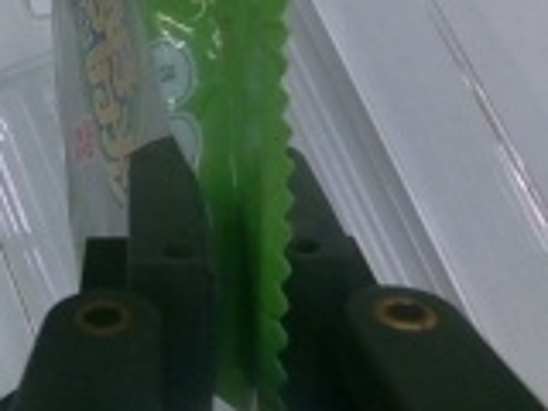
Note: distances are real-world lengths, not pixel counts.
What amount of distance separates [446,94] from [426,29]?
0.099 ft

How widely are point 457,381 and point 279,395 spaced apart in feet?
0.07

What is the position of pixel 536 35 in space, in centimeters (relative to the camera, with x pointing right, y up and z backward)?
(11.2, 7.5, -34.3)

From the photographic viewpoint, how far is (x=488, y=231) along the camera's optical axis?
0.32m

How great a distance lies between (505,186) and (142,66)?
0.24 metres

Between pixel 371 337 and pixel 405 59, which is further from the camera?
pixel 405 59

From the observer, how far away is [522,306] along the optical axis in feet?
1.04

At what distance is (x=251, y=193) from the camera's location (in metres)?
0.09

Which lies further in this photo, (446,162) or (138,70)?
(446,162)

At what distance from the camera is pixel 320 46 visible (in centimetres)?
32.2

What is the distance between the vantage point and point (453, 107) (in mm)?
328

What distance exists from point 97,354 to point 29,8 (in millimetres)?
265

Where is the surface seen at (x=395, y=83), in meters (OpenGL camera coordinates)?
(0.050, 0.052, -0.325)

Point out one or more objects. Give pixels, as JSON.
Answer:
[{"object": "clear tray", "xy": [453, 224]}]

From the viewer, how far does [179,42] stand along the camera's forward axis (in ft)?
0.36

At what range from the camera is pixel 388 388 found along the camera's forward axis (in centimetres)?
6.6

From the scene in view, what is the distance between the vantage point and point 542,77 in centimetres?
33.9

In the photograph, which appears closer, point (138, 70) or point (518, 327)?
point (138, 70)
